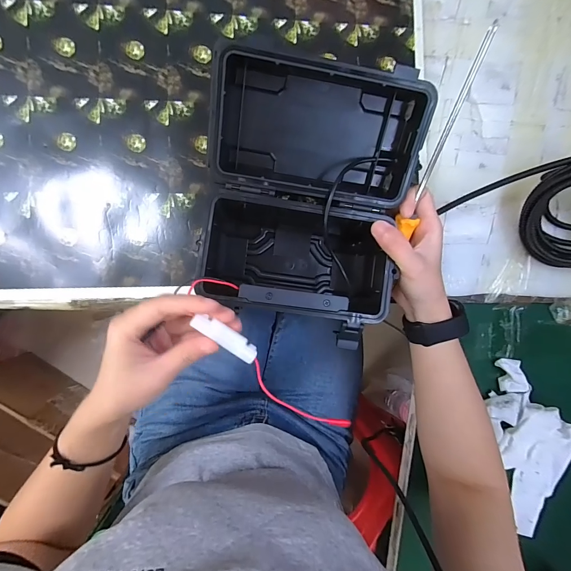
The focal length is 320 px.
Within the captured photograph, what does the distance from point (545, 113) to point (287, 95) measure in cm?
35.2

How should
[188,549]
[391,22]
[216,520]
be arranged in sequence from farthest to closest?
[391,22]
[216,520]
[188,549]

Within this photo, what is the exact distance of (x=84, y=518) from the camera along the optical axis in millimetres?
301

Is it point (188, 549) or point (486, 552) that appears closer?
point (188, 549)

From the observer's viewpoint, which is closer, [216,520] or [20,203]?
[216,520]

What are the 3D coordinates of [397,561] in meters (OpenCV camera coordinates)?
(0.135, 0.332, 0.387)

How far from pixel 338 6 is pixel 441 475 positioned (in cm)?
54.9

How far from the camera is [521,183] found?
1.272 feet

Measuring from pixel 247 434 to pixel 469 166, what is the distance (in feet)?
1.457

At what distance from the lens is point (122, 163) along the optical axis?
0.353 m

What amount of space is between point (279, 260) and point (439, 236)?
16.5 centimetres

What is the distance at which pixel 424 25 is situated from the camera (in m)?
0.396

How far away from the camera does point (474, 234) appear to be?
1.299ft

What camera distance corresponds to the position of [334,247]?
15.20 inches

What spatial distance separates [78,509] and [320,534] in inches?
8.77

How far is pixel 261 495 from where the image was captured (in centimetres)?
28.6

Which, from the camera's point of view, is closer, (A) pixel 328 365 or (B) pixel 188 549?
(B) pixel 188 549

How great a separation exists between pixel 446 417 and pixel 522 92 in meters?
0.411

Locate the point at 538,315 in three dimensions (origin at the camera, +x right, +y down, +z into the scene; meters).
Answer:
(0.328, 0.039, 0.417)

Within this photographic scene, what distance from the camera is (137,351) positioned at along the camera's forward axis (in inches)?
9.66

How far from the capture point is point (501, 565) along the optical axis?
0.946 feet

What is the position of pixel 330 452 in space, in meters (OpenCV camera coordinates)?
(0.068, 0.254, 0.488)

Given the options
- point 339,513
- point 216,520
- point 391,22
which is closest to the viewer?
point 216,520
